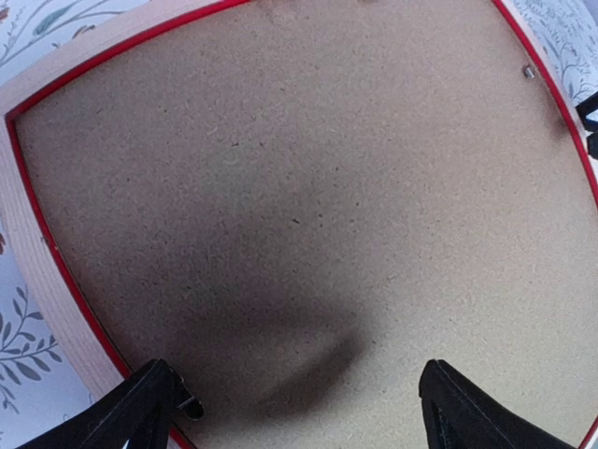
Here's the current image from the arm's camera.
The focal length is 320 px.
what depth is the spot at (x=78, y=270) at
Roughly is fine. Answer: about 10 cm
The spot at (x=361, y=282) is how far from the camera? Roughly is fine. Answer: about 12 cm
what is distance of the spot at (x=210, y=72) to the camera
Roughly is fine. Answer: about 12 cm
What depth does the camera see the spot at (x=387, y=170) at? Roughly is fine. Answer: about 13 cm
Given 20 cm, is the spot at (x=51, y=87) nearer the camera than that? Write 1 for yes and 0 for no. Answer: 1
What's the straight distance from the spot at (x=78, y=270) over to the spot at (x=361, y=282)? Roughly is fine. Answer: about 11 cm
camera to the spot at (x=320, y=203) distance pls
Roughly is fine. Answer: about 12 cm
